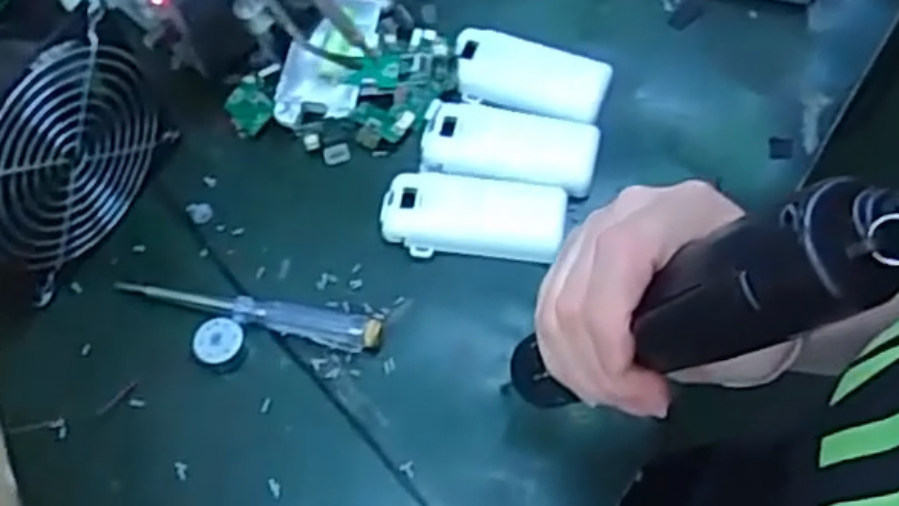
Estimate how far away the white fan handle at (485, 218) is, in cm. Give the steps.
Edges: (380, 210), (563, 230)
Physical size across the line of sight ≈ 9.8 cm
Size in pixels = √((563 - 380)² + (230 - 210)²) = 184 px
Focal length ≈ 950 px
Depth = focal length × physical size / size in pixels = 950 × 9.8 / 184 = 50.6 cm
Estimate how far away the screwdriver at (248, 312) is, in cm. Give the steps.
Edges: (116, 288), (381, 339)
Physical size across the line of sight ≈ 13.7 cm
Size in pixels = √((381 - 116)² + (339 - 288)²) = 270 px
Depth = focal length × physical size / size in pixels = 950 × 13.7 / 270 = 48.2 cm
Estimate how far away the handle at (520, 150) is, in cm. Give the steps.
Edges: (423, 129), (596, 162)
Physical size across the line of sight ≈ 9.6 cm
Size in pixels = √((596 - 423)² + (162 - 129)²) = 176 px
Depth = focal length × physical size / size in pixels = 950 × 9.6 / 176 = 51.8 cm
